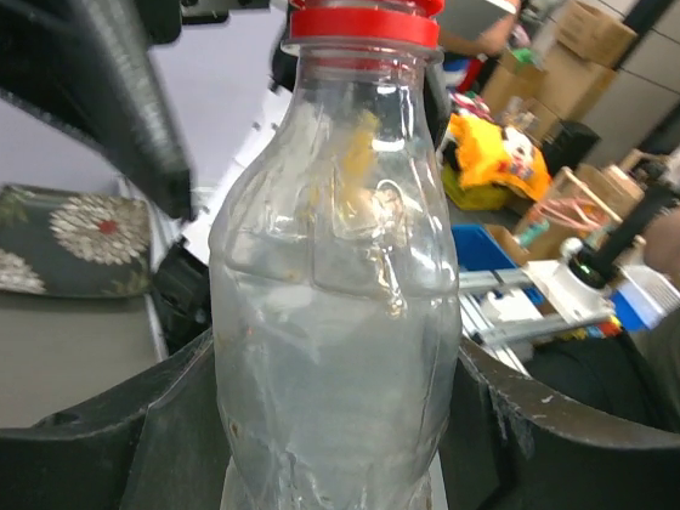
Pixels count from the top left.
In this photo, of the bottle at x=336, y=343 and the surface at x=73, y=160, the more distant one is the surface at x=73, y=160.
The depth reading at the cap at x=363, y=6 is 9 centimetres.
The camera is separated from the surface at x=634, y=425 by 7 centimetres.
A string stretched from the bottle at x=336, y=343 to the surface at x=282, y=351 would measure 1 centimetre.
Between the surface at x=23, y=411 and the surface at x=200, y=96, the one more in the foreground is the surface at x=23, y=411.
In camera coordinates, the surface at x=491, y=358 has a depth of 11 centimetres.
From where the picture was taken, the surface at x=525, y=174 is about 281 centimetres away.
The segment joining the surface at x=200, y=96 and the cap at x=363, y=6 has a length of 70 centimetres.
